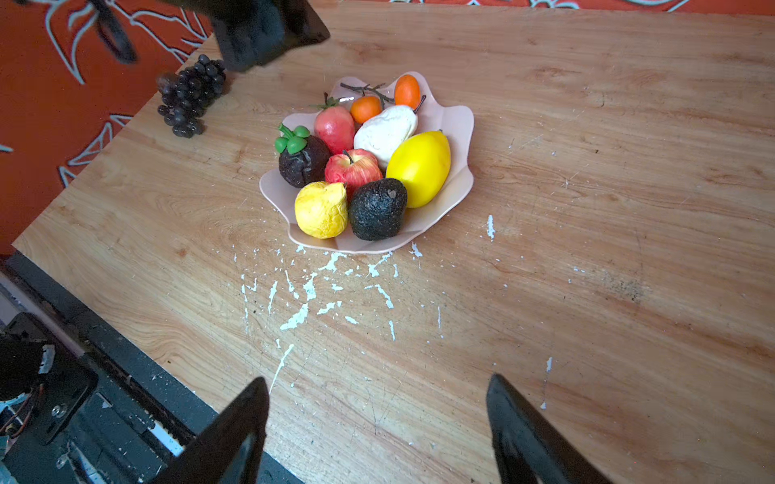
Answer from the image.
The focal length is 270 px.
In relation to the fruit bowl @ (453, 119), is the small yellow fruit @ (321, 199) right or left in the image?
Left
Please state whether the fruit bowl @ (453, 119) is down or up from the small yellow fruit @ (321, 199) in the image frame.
Up
